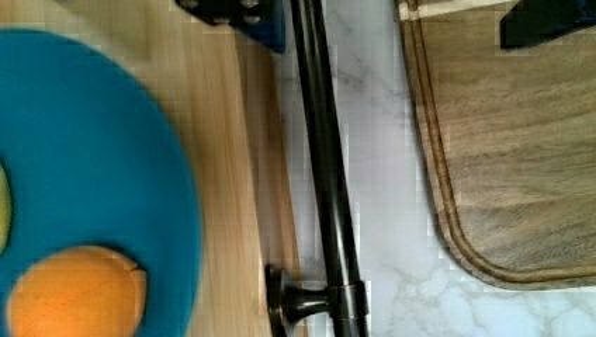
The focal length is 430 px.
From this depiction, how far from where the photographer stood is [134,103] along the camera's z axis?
0.235 m

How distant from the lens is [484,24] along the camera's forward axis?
345mm

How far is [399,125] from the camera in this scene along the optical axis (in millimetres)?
360

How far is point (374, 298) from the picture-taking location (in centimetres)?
35.0

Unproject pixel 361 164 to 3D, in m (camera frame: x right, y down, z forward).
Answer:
(0.048, 0.001, 0.363)

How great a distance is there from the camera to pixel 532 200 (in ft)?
1.067

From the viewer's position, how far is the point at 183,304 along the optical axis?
8.53 inches

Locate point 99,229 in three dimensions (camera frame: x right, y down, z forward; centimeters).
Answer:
(-11.7, 3.7, 24.8)

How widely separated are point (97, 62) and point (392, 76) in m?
0.227

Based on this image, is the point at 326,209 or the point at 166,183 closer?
the point at 166,183

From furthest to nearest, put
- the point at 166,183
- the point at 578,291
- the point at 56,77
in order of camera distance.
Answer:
the point at 578,291
the point at 56,77
the point at 166,183

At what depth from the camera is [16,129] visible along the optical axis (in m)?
0.264

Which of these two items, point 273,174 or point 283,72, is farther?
point 283,72

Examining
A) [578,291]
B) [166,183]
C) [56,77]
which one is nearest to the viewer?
[166,183]

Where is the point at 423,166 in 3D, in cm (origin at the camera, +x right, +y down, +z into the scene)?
(9.7, 0.2, 35.3)

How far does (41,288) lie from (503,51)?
34.1 cm

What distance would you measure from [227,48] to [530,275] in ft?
0.876

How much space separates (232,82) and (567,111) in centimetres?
25.2

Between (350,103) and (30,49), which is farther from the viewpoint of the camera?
(350,103)

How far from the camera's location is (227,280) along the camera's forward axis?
9.27 inches

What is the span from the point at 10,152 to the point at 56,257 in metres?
0.102

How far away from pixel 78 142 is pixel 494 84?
0.972 ft

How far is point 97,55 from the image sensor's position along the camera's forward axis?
9.46 inches
